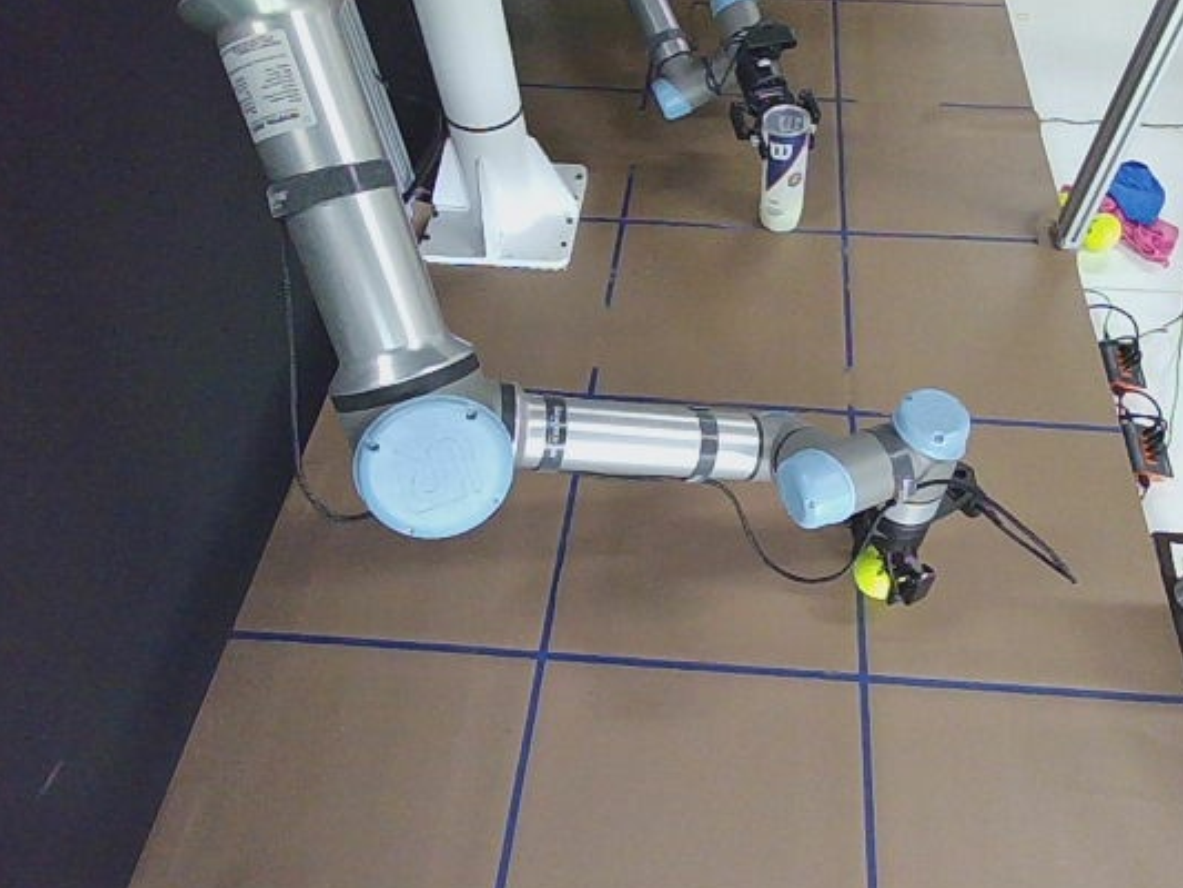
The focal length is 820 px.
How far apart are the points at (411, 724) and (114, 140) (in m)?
0.721
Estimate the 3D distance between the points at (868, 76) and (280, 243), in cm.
122.2
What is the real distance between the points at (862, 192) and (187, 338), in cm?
112.1
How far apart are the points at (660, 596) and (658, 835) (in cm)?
28.2
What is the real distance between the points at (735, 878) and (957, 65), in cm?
164.0
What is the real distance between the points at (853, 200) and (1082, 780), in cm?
101.8
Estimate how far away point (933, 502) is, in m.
0.876
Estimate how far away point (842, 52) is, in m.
1.803
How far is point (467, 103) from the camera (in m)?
1.232
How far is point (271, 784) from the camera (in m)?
0.937
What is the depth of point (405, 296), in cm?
61.0
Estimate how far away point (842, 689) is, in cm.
100.1
